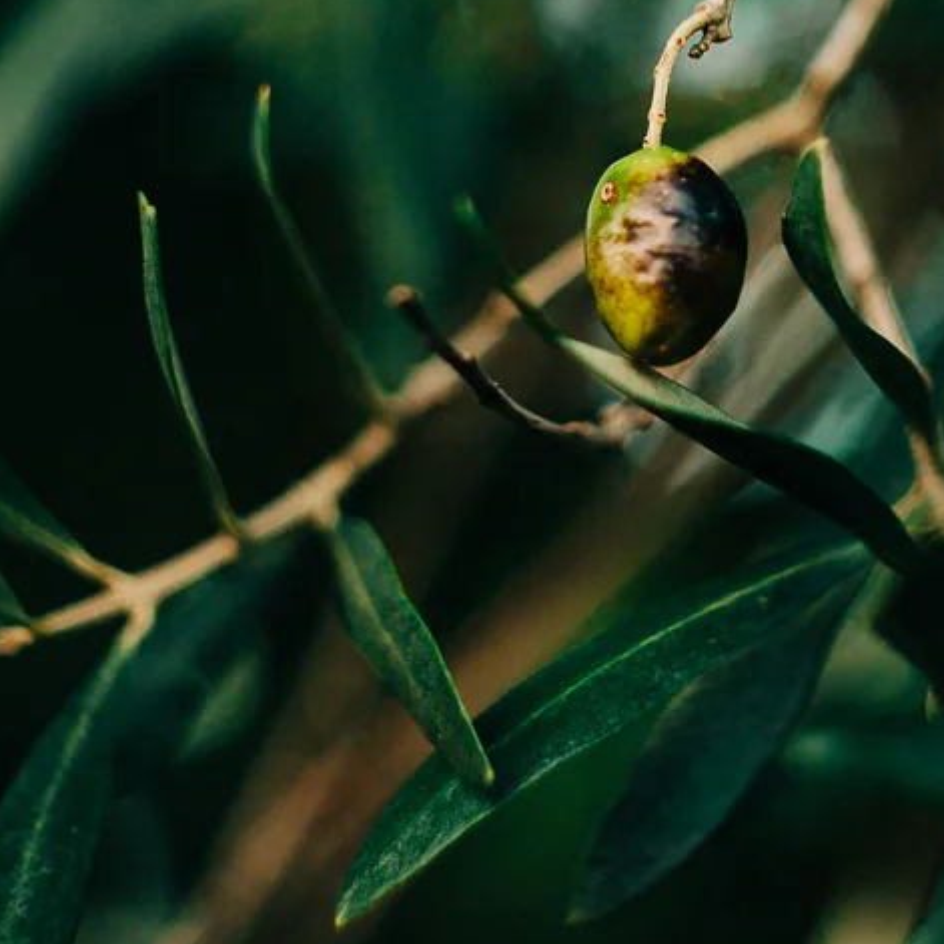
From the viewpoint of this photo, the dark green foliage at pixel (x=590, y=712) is 197 mm away.
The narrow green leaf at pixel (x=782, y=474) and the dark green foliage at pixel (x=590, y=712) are 30 mm apart.
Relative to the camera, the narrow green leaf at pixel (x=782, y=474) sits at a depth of 186 mm.
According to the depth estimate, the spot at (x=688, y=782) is 211 mm from the camera.
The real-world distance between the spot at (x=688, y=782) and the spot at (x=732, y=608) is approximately 17 mm.
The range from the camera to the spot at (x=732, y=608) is 211 mm.
